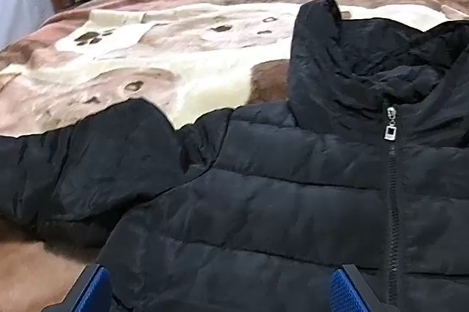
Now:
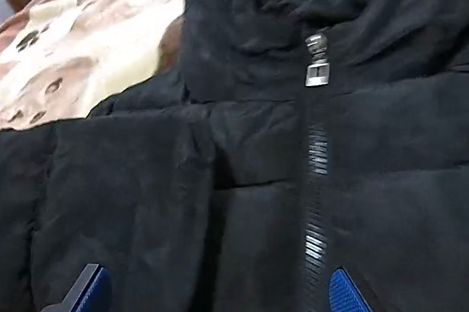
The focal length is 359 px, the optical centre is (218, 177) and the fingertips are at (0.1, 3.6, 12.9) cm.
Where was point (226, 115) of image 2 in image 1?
[332, 143]
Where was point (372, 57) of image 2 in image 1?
[426, 129]
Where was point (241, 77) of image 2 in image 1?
[341, 121]
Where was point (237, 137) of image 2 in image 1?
[340, 160]
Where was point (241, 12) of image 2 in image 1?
[342, 77]
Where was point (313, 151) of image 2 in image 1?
[391, 177]
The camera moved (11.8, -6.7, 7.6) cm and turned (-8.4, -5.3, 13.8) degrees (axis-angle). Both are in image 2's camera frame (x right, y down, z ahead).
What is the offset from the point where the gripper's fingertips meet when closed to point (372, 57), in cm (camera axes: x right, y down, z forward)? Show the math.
In image 1: (426, 129)
Lens distortion: too large to triangulate
Estimated depth ~ 21.1 cm
Right of the camera ~ 10.2 cm
Down from the camera ~ -8.0 cm
Offset = (right, down, depth) - fingertips = (10.2, -8.0, 21.1) - (0.1, 3.6, 12.9) = (10.1, -11.6, 8.2) cm
Between the fingers? no
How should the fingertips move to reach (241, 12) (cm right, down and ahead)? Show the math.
In image 1: (342, 77)
Lens distortion: too large to triangulate
Estimated depth ~ 26.8 cm
Right of the camera ~ 1.9 cm
Down from the camera ~ -13.4 cm
Offset = (right, down, depth) - fingertips = (1.9, -13.4, 26.8) - (0.1, 3.6, 12.9) = (1.8, -17.0, 13.9) cm
Between the fingers? no
